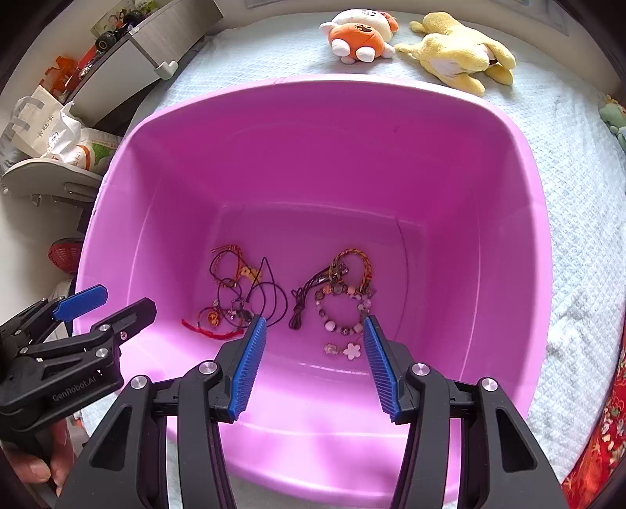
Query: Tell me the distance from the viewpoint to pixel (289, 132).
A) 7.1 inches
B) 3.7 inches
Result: A
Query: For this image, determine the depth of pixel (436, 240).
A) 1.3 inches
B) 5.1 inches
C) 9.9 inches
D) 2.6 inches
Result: C
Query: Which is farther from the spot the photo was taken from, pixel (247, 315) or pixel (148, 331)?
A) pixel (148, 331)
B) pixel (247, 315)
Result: B
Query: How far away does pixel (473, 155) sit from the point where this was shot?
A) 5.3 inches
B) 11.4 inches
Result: A
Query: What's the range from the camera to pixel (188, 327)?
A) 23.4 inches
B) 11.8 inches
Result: B
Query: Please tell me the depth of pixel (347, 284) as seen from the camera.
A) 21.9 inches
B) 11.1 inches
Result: B
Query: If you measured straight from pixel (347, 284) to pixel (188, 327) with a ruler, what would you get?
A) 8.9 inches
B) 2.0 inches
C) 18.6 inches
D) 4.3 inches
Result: A
